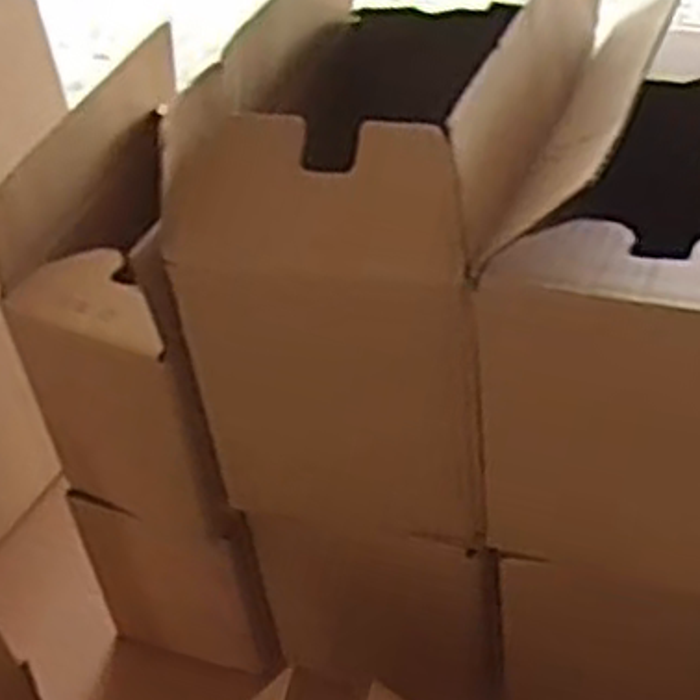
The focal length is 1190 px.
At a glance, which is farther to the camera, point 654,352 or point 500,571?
point 500,571

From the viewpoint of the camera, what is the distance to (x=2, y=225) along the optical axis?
567 mm

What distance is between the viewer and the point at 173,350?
542mm

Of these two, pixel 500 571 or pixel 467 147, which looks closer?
pixel 467 147

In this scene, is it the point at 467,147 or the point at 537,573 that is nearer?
the point at 467,147

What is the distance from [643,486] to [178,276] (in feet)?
0.712

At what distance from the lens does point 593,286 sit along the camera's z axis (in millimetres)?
459

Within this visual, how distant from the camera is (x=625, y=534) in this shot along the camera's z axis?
516 millimetres

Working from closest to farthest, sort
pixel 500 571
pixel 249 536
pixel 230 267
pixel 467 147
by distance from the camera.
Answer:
pixel 467 147 < pixel 230 267 < pixel 500 571 < pixel 249 536

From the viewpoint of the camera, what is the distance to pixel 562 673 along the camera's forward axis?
569 mm

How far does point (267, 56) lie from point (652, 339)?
22.3 centimetres

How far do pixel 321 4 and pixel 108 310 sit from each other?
181mm

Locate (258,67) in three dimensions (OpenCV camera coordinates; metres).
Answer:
(-0.041, -0.126, 0.545)

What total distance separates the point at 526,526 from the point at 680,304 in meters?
0.147

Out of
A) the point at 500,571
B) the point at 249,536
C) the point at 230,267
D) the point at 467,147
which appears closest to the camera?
the point at 467,147

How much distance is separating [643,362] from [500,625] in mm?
177

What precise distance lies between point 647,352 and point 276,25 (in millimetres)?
229

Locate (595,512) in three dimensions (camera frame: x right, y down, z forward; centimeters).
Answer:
(10.8, 7.1, 51.9)

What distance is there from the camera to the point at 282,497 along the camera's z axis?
1.962ft

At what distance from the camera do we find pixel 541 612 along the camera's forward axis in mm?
564

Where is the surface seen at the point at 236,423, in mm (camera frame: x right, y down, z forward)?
(-55, 35, 571)

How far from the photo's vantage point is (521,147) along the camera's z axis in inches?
20.20

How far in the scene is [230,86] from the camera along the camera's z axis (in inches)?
20.46
